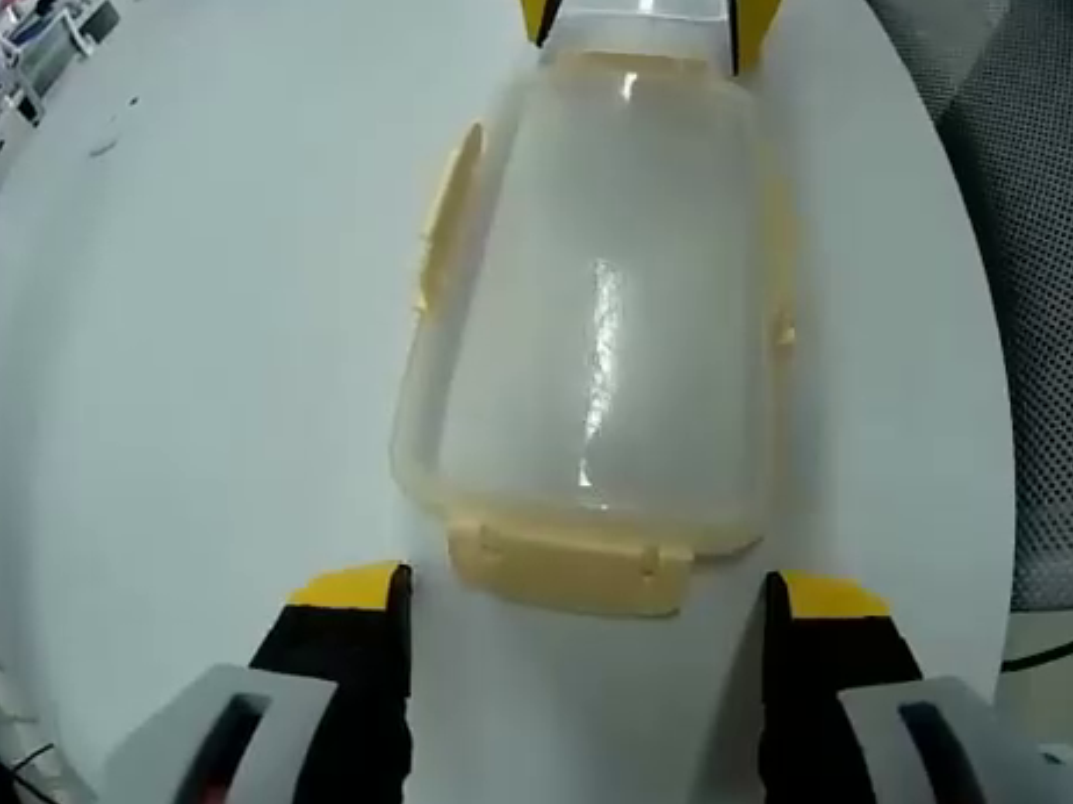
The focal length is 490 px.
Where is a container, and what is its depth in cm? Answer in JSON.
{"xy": [588, 419], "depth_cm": 14.0}
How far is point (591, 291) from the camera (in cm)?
15.5
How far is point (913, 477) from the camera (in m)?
0.128
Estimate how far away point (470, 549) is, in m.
0.117
